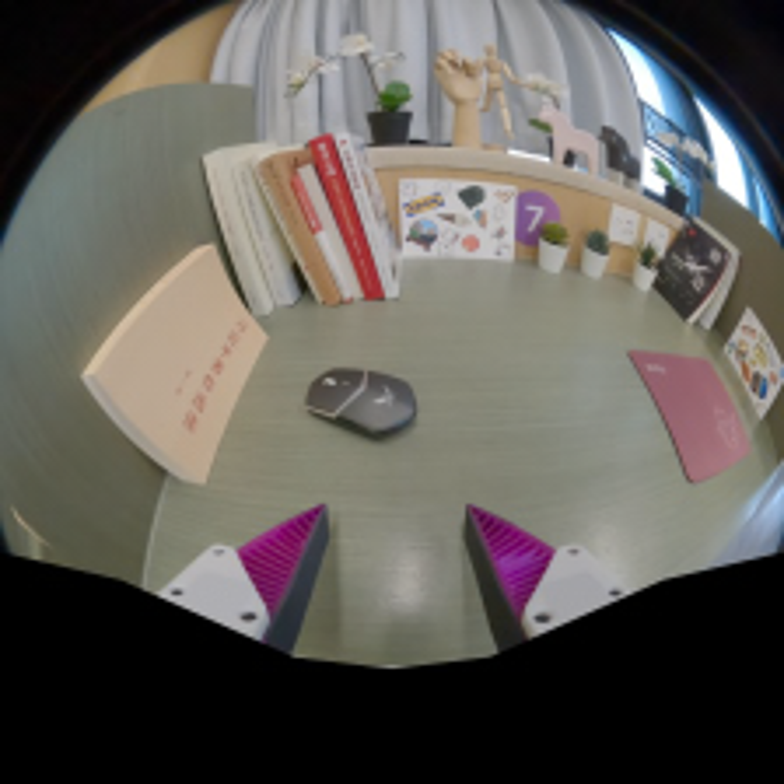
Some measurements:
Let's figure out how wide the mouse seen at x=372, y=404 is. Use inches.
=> 2.1
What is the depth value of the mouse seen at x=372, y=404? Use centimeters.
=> 25.8
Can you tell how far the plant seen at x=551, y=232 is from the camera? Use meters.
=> 0.444
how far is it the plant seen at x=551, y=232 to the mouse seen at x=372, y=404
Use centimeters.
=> 46.4
